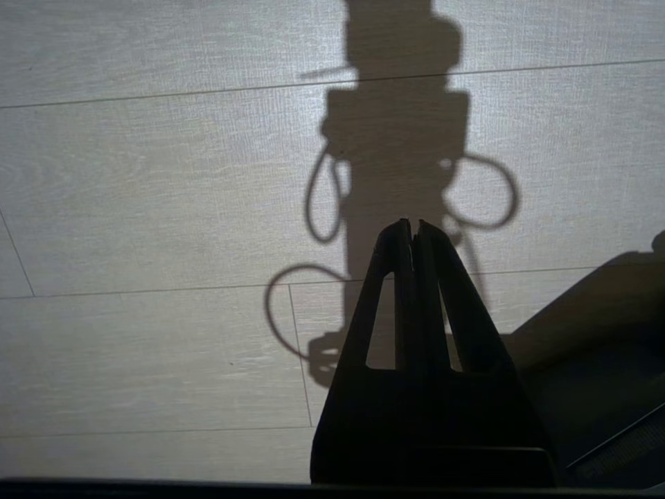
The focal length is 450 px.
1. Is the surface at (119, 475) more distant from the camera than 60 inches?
no
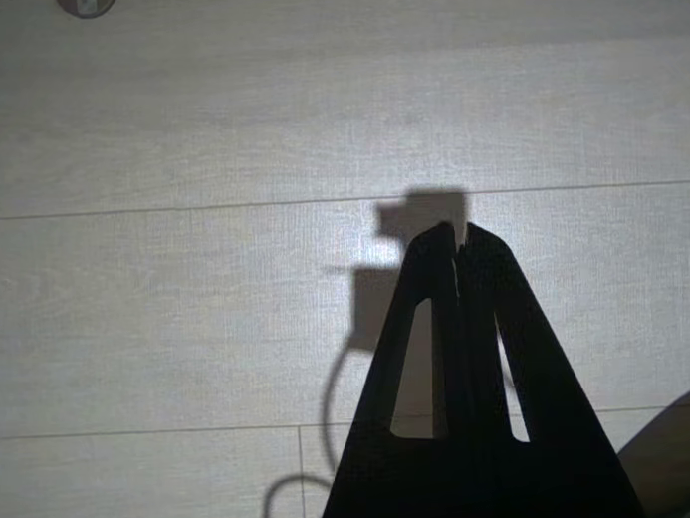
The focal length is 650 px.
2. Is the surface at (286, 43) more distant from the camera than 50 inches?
no
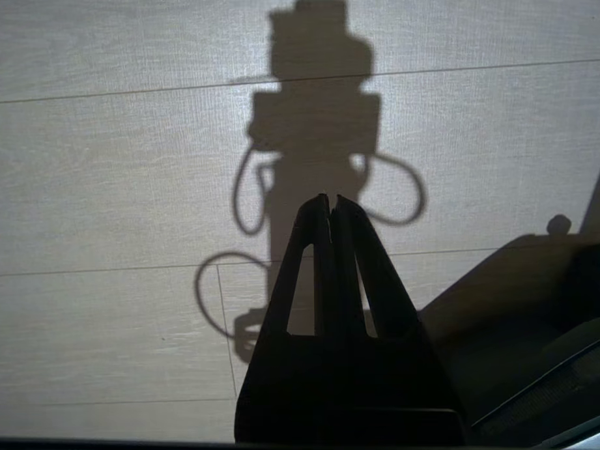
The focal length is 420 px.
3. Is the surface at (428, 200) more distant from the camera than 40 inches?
no
